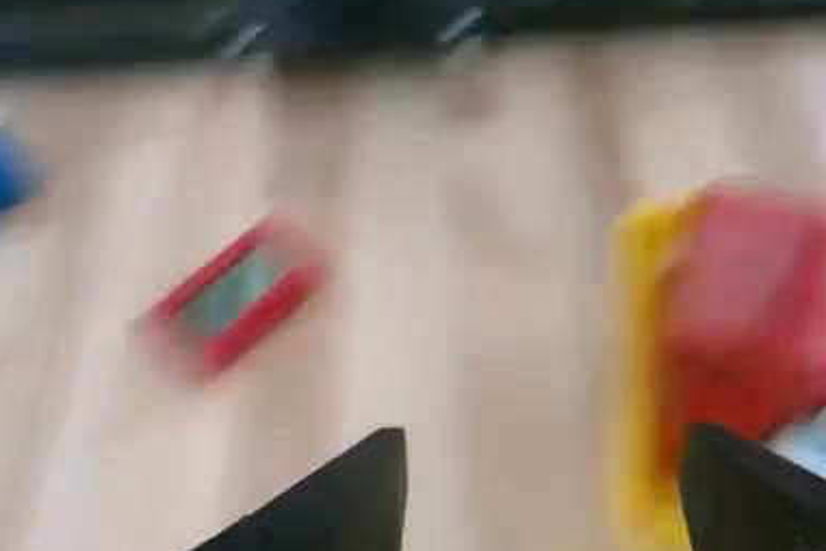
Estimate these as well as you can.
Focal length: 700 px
Looking at a transparency of this image from the side where it reads correctly, is the red clock to the left or right?
Answer: left
Assuming grippers parked at each side edge of the image and the closer one picks things up, will the left gripper pick up the red clock?
Answer: yes
